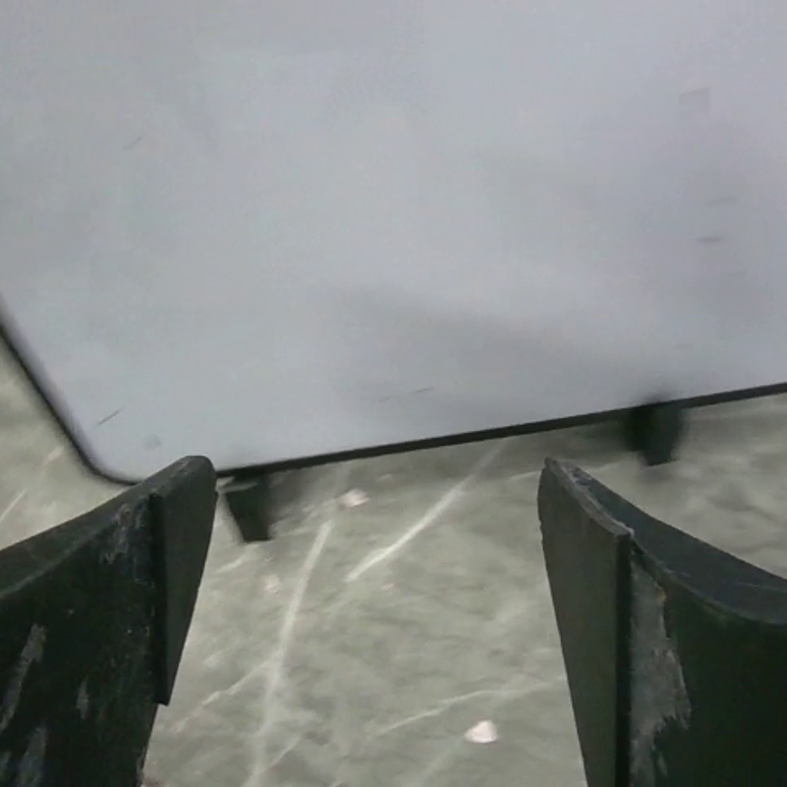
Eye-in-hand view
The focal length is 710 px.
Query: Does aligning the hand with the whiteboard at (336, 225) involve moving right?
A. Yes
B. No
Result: B. No
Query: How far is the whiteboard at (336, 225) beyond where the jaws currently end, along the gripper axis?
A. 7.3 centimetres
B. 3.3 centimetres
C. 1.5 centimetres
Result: A. 7.3 centimetres
